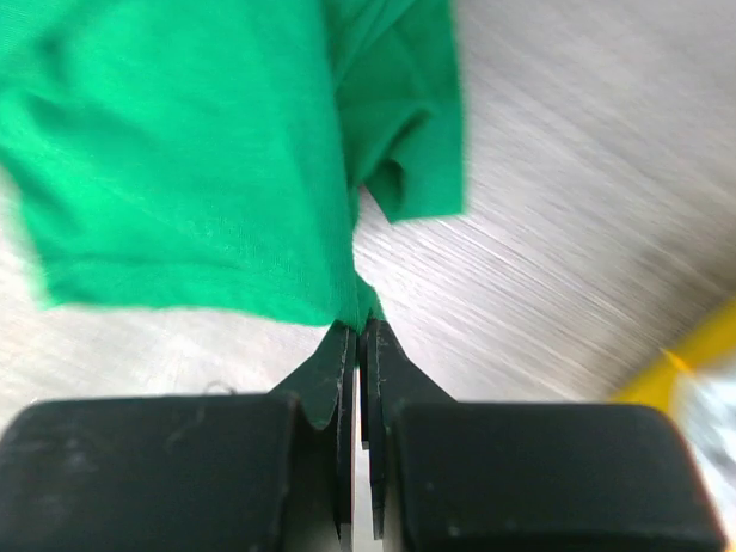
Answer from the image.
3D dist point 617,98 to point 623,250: 3 inches.
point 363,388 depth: 4 inches.
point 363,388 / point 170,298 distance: 7 inches.
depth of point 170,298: 9 inches.
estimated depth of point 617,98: 7 inches.
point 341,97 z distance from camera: 7 inches.
